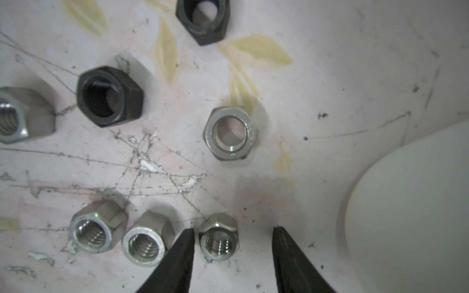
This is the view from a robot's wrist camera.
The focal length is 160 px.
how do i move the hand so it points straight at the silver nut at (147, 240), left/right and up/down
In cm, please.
Relative to where the gripper currently aims, the silver nut at (147, 240) lies 5.0 cm to the left and 0.2 cm down.

